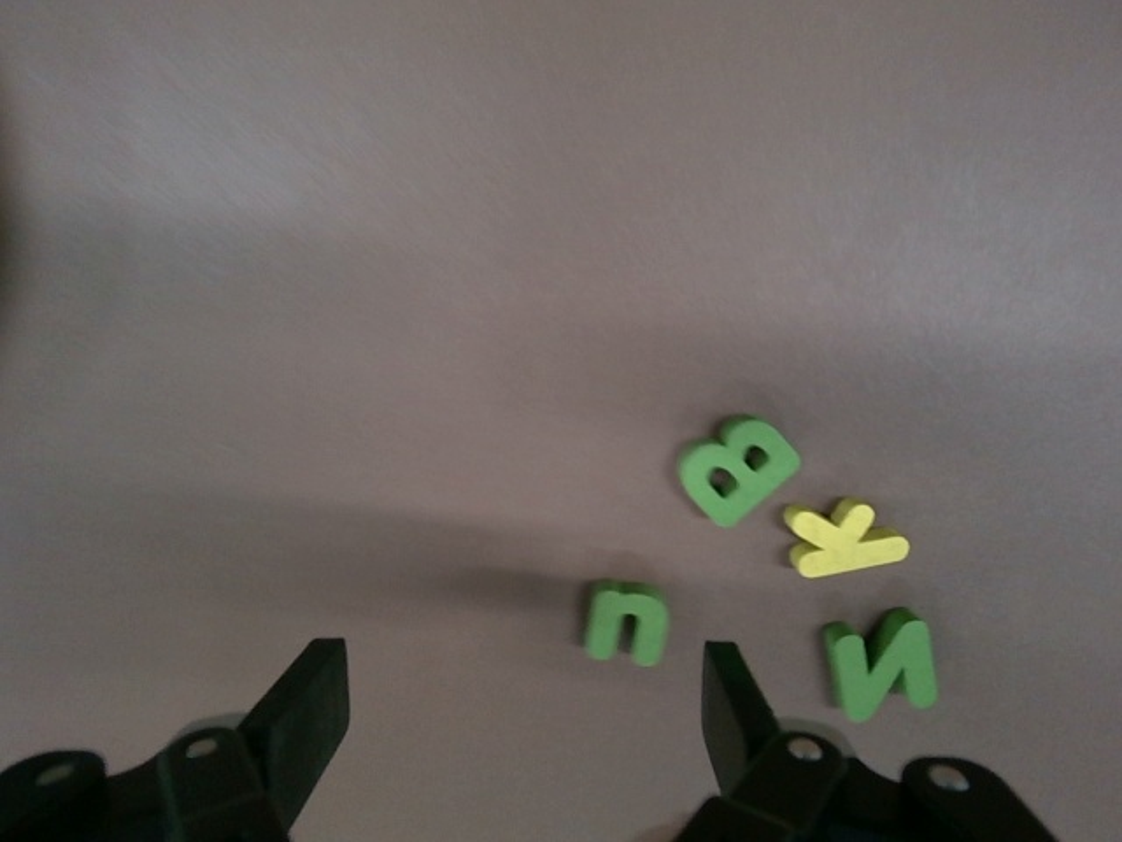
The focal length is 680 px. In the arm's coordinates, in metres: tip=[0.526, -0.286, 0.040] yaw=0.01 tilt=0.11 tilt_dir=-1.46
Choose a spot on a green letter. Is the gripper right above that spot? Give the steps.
Green letter: pixel (617, 600)
Spot straight below the gripper: (531, 595)
Error right in the image ≈ 0.027 m
Error up in the image ≈ 0.002 m
Image right, in the arm's axes = (cos(yaw), sin(yaw)) = (cos(0.01), sin(0.01)) = (1.000, 0.010)
Image up, in the arm's axes = (-sin(yaw), cos(yaw)) = (-0.010, 1.000)
Move = error right × image right + error up × image up = 0.027 × (1.000, 0.010) + 0.002 × (-0.010, 1.000) = (0.027, 0.002) m
Goal = tip + move = (0.526, -0.286) + (0.027, 0.002) = (0.553, -0.284) m
Distance to move = √(0.027² + 0.002²) = 0.027 m
Lined up (within 0.02 m)? 0.027 ≥ 0.02, so no
